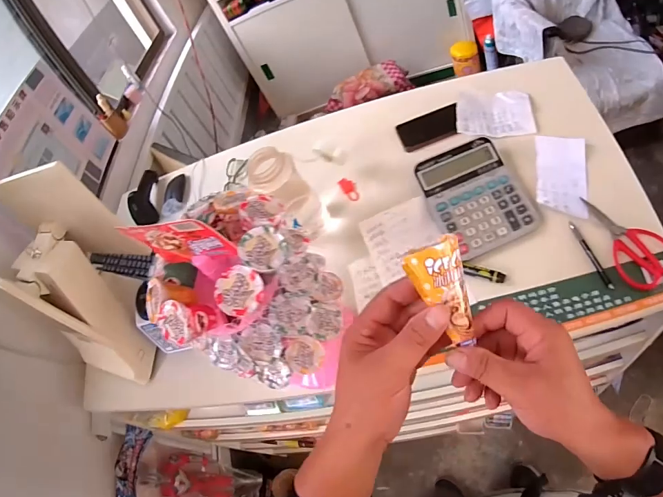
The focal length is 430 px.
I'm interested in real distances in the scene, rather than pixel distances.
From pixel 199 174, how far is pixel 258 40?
4.754 ft

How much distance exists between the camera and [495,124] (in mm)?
742

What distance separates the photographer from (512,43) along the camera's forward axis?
1607mm

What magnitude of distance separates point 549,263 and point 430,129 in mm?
355

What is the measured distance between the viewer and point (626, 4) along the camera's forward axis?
1562mm

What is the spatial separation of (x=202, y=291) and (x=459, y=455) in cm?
121.8

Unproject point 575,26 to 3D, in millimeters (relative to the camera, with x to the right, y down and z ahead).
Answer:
(1066, -1043, 1531)

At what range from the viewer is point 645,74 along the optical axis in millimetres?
1309

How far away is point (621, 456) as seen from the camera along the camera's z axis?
0.781 feet

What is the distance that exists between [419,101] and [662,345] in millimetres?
1241

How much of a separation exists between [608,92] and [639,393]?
1.194 metres

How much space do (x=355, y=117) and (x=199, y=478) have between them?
3.910ft

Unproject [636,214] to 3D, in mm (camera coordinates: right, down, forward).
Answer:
(472, -52, 543)

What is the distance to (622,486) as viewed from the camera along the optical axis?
0.791 feet

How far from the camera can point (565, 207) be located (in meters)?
0.598

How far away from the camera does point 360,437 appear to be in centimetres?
29.9

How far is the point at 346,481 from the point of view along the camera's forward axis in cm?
30.1

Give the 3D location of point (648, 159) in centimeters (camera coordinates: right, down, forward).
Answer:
(152.4, -43.9, 163.0)
